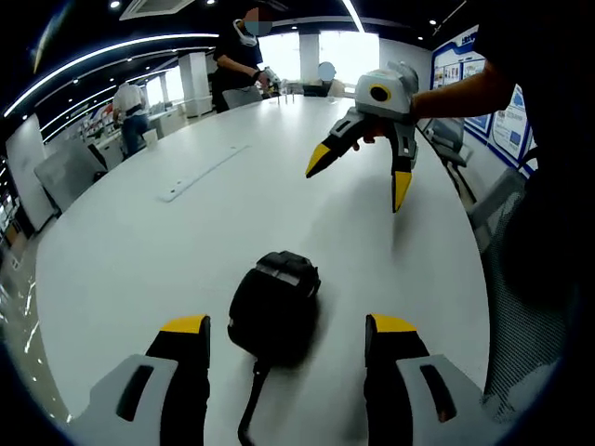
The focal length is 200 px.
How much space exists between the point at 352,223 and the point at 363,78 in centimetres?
20.4

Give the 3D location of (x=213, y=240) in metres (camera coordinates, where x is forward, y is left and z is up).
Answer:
(0.267, 0.115, -0.022)

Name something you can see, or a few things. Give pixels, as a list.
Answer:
- thin black cord (252, 409)

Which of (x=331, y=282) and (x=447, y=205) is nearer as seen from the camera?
(x=331, y=282)

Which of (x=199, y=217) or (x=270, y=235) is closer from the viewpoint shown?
(x=270, y=235)

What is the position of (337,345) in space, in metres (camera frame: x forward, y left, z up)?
(0.162, -0.044, -0.118)

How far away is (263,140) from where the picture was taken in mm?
563

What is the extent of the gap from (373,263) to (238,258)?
172 millimetres

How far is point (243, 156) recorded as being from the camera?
47.7 centimetres

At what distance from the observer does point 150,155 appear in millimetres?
601

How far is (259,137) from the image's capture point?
595 millimetres

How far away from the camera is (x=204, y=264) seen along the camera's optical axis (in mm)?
237

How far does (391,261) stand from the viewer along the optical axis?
0.229 m

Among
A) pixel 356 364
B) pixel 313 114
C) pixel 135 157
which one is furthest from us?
pixel 313 114

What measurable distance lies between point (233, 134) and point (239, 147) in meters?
0.162

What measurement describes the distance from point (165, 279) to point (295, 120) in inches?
30.75

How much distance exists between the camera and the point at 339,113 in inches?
35.44

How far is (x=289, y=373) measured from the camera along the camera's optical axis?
143 mm
